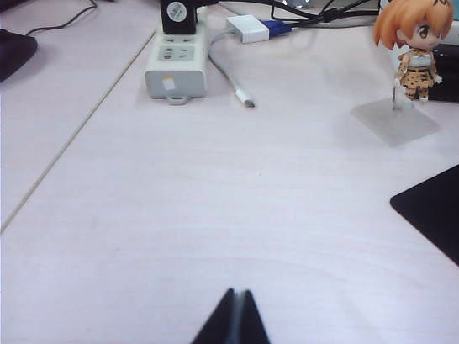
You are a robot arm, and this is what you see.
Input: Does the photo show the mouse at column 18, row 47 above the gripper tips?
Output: yes
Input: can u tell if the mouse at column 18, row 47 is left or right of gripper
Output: left
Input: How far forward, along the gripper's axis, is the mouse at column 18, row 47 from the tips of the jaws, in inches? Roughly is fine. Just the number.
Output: 14
